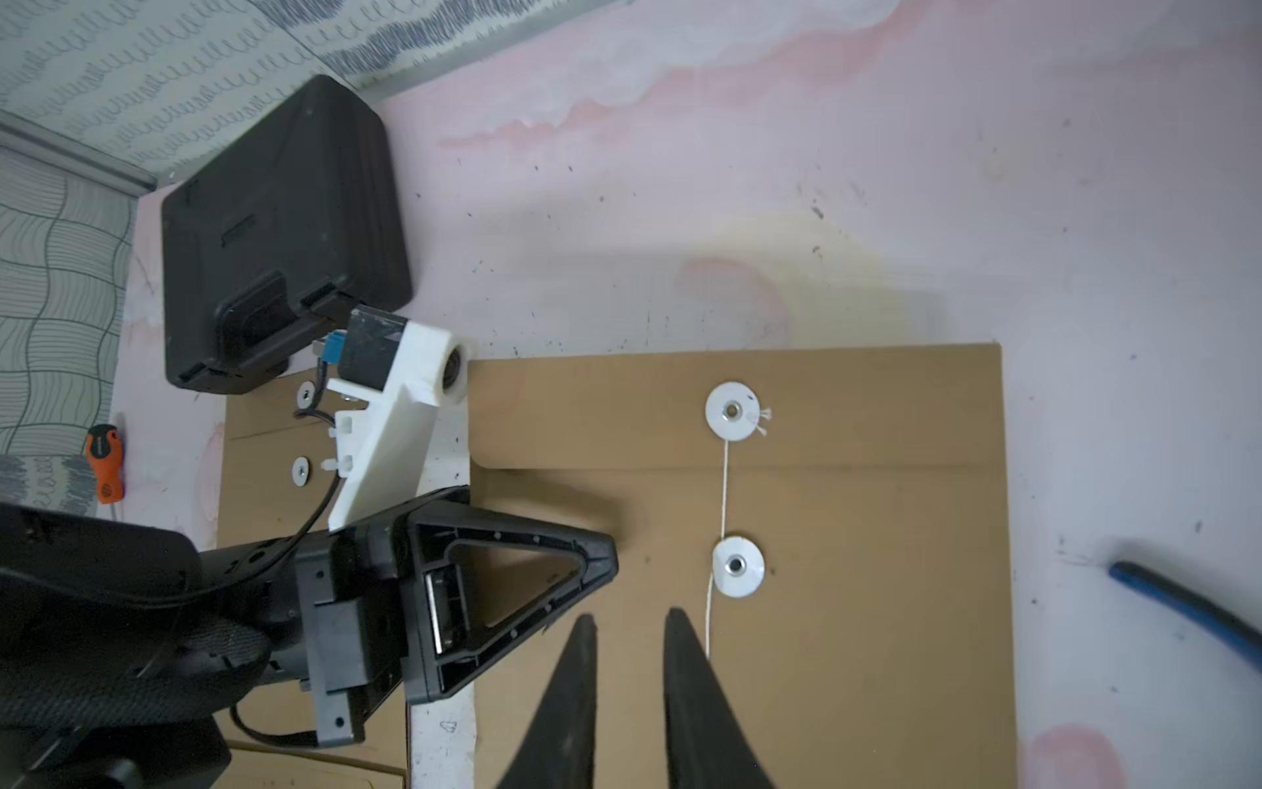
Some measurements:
The black case at 282,228, compared to the white disc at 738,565, appears on the left side in the image.
The vertical direction in the picture that takes the white disc to the black case at 282,228 is up.
In distance from the camera, the white disc compared with the black case at 282,228 is closer.
